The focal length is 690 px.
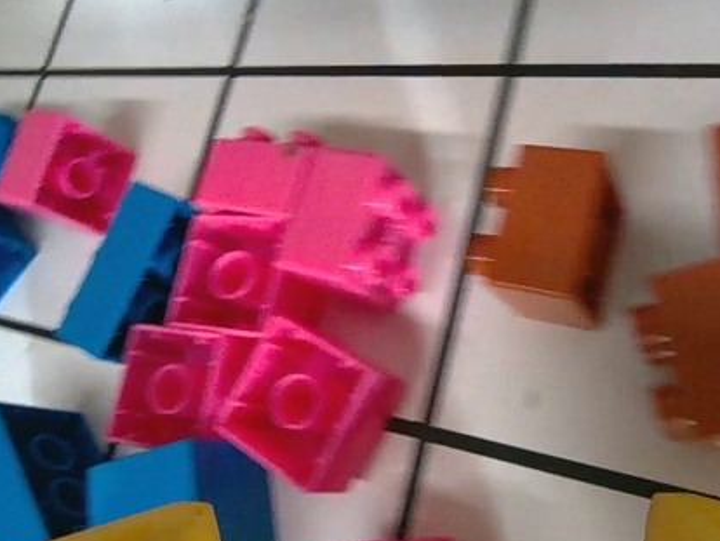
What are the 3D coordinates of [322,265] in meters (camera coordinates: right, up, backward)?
(-0.008, 0.001, -0.159)

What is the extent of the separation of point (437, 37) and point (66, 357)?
0.158m

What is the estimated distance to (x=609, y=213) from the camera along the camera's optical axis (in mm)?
145

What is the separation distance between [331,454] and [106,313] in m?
0.076

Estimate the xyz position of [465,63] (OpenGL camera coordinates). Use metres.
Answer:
(0.030, 0.059, -0.195)

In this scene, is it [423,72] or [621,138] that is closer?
[621,138]

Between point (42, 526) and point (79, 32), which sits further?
point (79, 32)

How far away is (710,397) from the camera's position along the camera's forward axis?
4.47 inches

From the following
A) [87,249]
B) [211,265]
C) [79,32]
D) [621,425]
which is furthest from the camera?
[79,32]

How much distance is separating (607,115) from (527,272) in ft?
0.197

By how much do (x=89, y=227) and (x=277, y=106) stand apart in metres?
0.075

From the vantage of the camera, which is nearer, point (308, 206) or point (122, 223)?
point (308, 206)

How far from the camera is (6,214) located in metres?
0.258

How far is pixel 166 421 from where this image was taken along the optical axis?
0.599ft

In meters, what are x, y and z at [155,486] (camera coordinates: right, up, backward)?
(-0.047, -0.050, -0.162)

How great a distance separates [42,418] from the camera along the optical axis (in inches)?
8.28

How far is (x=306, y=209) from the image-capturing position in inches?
6.53

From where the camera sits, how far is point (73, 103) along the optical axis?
0.899ft

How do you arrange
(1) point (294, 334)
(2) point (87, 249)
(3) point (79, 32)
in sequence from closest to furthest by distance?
(1) point (294, 334) → (2) point (87, 249) → (3) point (79, 32)

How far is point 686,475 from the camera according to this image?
13.8cm

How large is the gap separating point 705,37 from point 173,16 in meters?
0.186

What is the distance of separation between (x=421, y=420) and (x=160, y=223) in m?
0.087

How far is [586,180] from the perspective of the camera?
0.444 ft
